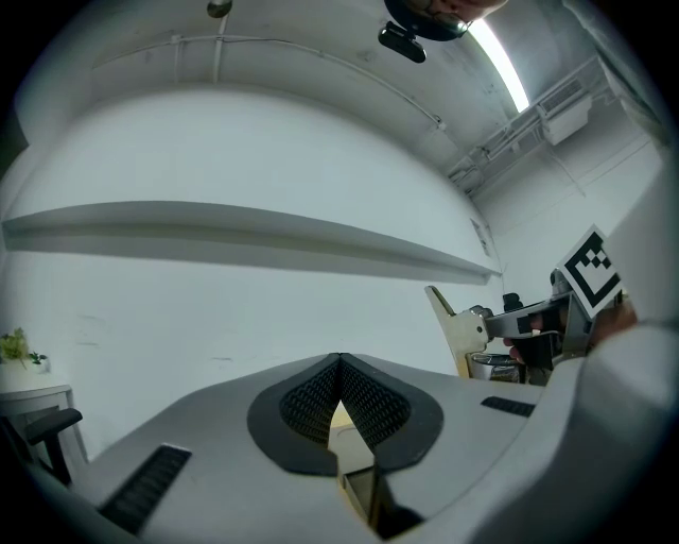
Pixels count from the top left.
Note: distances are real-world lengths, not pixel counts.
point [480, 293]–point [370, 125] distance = 227.3 cm
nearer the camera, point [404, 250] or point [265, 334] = point [265, 334]
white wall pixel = [211, 318]
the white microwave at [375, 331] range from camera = no white microwave visible
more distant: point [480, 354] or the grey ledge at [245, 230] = the grey ledge at [245, 230]
